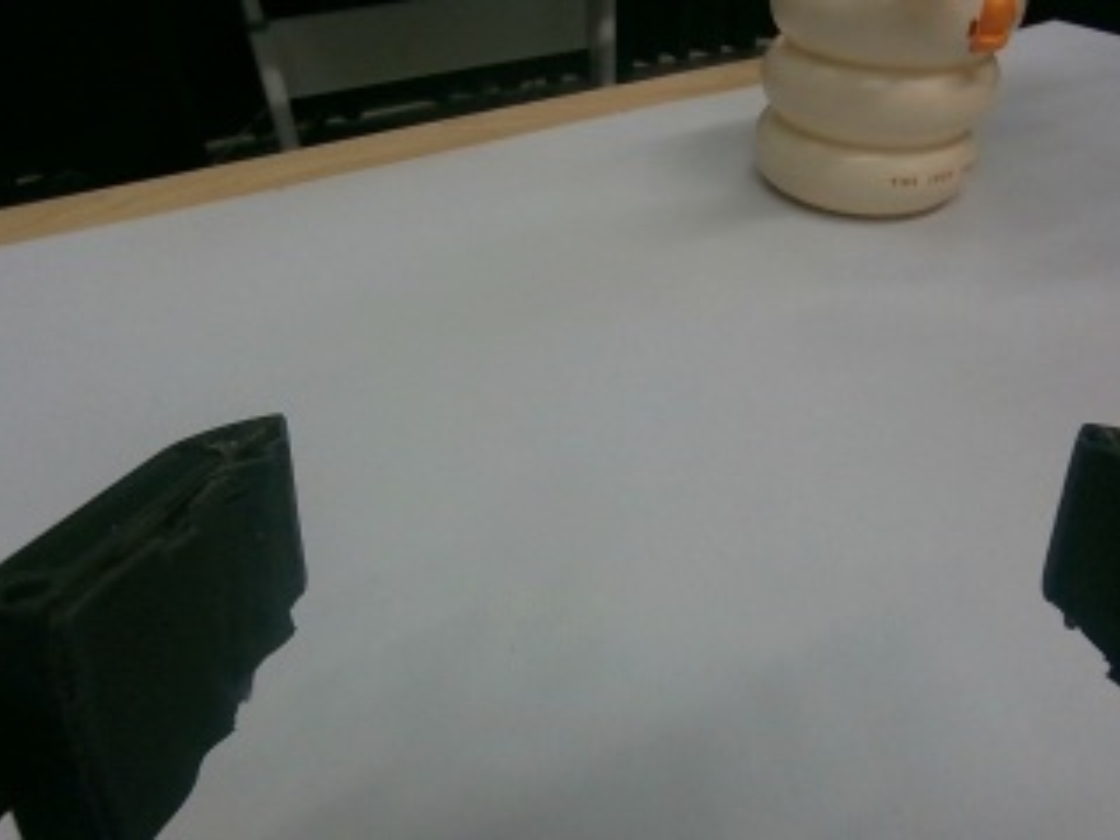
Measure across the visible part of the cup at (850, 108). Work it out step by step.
Real size ≈ 9.2 cm
Edge pixels: (768, 108), (988, 108)
Size in the image = 988 - 768 = 220 px
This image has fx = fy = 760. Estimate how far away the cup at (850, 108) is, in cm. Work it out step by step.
Depth = focal length · real size / size in the image = 760 · 9.2 / 220 = 31.8 cm
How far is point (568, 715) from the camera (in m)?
0.172
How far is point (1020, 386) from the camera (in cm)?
25.8
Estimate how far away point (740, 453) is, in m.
0.234
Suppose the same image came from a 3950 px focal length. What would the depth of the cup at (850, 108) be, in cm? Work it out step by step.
Depth = focal length · real size / size in the image = 3950 · 9.2 / 220 = 165.2 cm
